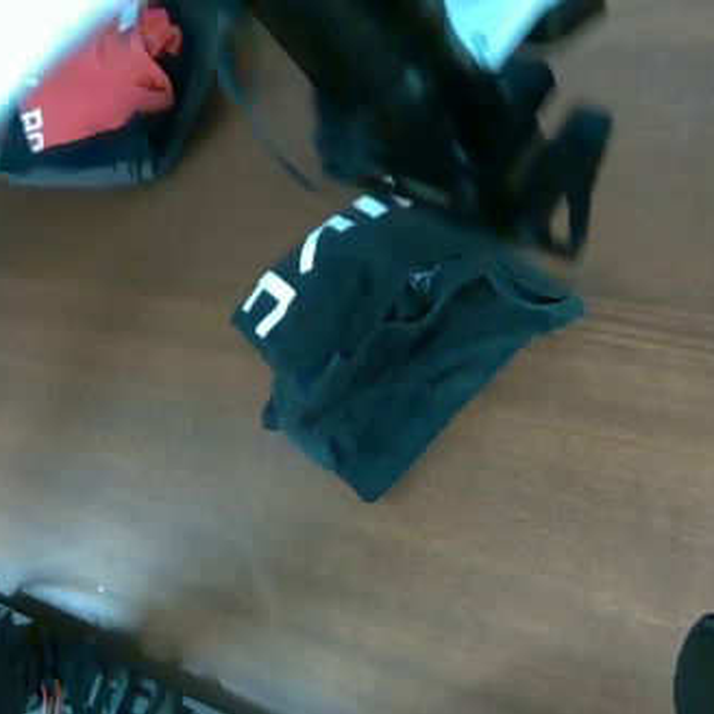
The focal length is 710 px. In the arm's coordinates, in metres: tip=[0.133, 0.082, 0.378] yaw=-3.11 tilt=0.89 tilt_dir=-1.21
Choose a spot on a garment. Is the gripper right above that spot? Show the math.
Garment: at (397, 308)
Where the gripper would land: (592, 680)
Offset right in the picture ~ -0.103 m
Offset up in the picture ~ 0.251 m
Picture right, in the arm's axes = (cos(yaw), sin(yaw)) = (cos(-3.11), sin(-3.11)) = (-1.000, -0.032)
Picture up, in the arm's axes = (-sin(yaw), cos(yaw)) = (0.032, -1.000)
Move = offset right * picture right + offset up * picture up = -0.103 * (-1.000, -0.032) + 0.251 * (0.032, -1.000) = (0.111, -0.248) m
New position = tip + move = (0.133, 0.082) + (0.111, -0.248) = (0.244, -0.166) m
Length of the move = sqrt(0.111**2 + (-0.248)**2) = 0.272 m
Lined up (within 0.02 m)? 0.272 >= 0.02, so no
